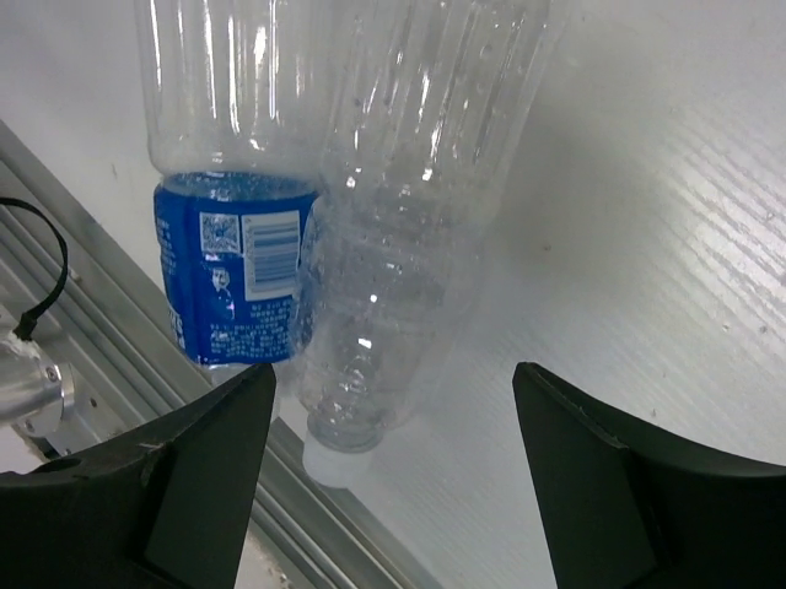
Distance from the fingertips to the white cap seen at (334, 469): 70 mm.
